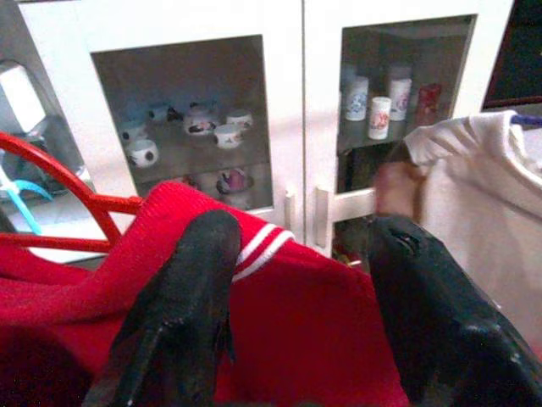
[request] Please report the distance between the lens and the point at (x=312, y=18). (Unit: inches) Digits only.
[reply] 20.7
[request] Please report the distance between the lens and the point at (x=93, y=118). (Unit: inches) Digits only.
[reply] 20.1
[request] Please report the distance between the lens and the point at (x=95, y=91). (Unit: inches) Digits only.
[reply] 19.3
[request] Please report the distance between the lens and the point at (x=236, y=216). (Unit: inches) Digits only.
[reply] 4.1
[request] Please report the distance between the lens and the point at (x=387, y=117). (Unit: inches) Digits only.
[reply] 29.9
